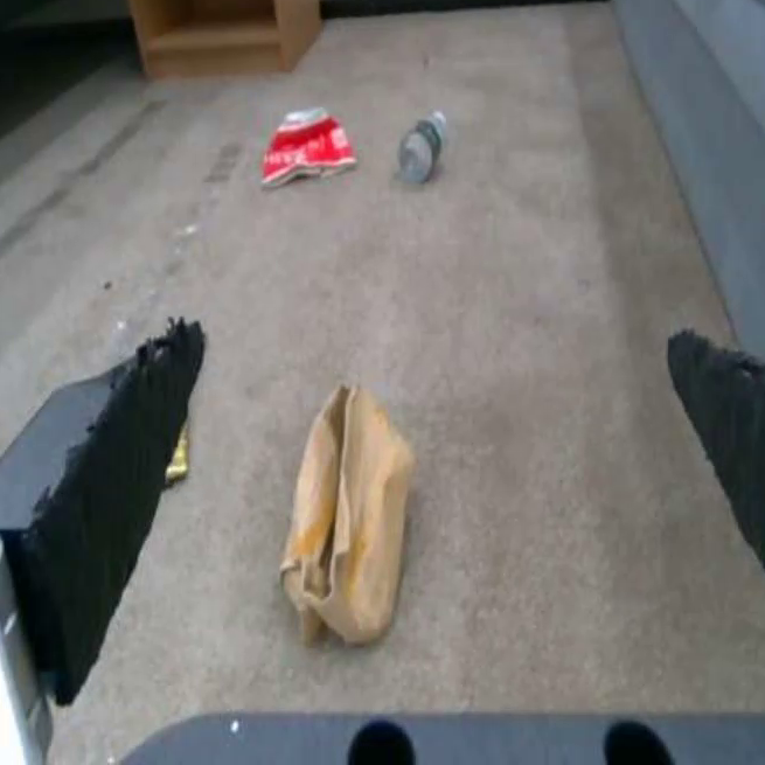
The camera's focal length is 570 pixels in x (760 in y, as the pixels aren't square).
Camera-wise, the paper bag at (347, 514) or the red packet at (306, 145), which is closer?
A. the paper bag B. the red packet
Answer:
A
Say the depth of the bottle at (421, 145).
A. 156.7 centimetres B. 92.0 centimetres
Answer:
B
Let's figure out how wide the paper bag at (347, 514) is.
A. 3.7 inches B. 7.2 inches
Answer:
A
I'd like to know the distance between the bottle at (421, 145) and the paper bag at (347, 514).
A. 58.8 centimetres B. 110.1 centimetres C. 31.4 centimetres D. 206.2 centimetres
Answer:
A
